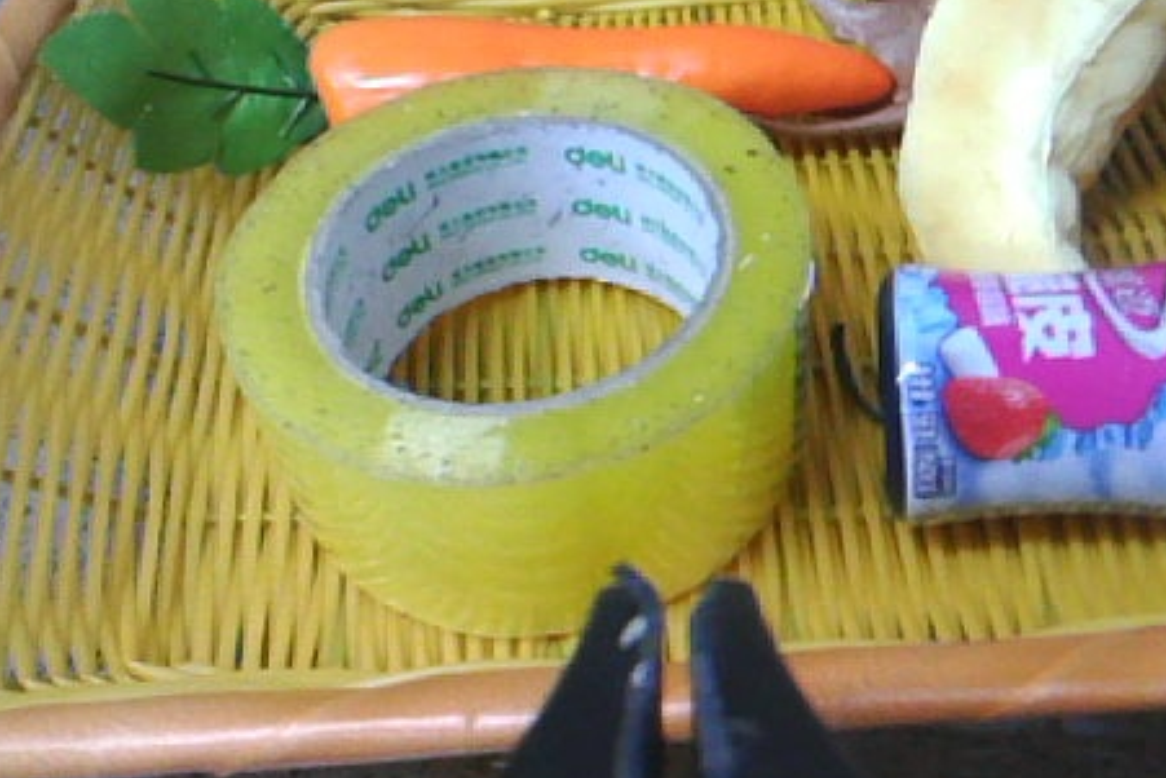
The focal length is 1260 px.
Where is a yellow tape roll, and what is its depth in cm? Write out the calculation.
Pixel: (484, 518)
Edge pixels: (269, 437), (810, 252)
Apparent size = √((810 − 269)² + (437 − 252)²) = 572 px
True size ≈ 10.1 cm
Depth = focal length × true size ÷ apparent size = 1260 × 10.1 ÷ 572 = 22.2 cm
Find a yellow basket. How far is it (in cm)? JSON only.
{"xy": [71, 549], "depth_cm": 23.8}
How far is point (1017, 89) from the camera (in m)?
0.276
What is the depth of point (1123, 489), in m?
0.220
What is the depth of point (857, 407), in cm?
27.3
